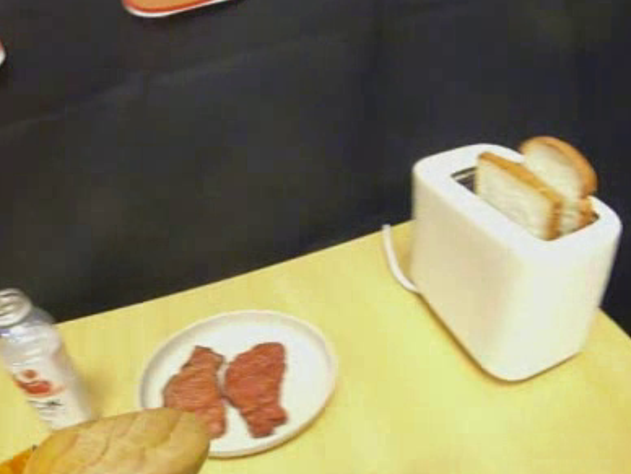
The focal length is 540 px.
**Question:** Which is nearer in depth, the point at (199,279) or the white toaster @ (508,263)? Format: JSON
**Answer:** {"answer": "white toaster @ (508,263)"}

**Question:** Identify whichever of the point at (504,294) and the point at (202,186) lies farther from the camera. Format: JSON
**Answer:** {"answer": "point at (202,186)"}

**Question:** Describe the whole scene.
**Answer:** A light yellow table stands in front of a dark backdrop. On it are a white toaster holding slices of bread, a white plate with two reddish-brown pieces of what looks like meat, and a whitish bottle at the left. A tan, bread-like object is partly visible at the bottom left, and part of an orange object with a white edge shows at the top.

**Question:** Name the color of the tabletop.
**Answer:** Light yellow.

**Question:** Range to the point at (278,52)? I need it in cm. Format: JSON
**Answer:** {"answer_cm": 58.3}

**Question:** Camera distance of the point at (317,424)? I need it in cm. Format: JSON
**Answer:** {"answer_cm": 45.0}

